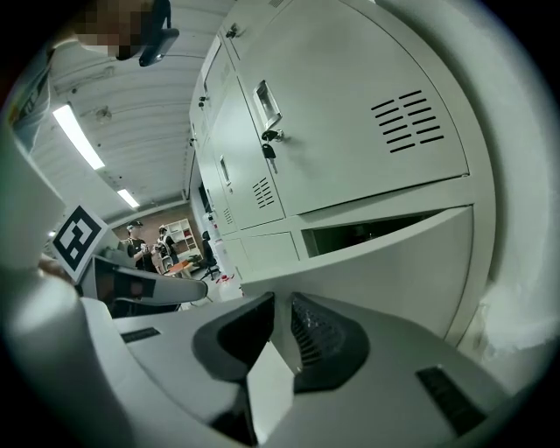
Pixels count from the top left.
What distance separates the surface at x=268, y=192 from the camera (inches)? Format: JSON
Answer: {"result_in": 11.5}
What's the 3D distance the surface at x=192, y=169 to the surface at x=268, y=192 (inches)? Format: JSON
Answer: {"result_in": 129.6}
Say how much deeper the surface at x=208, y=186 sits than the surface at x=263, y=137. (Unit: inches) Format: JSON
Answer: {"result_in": 17.2}
